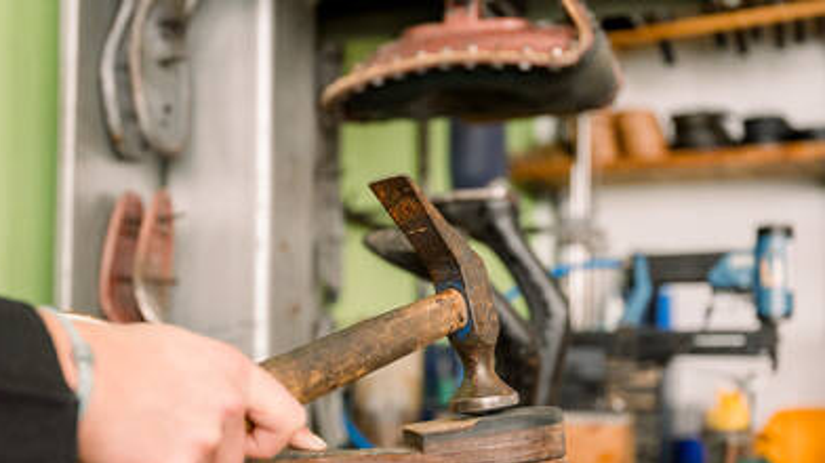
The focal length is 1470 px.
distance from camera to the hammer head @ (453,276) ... 0.731 m.
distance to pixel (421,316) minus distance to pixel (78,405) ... 0.151 m.
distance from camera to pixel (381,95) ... 1.059 m.
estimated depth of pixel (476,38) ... 0.990 m.
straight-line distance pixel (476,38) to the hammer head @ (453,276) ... 0.314 m.
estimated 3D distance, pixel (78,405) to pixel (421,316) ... 0.211 m.
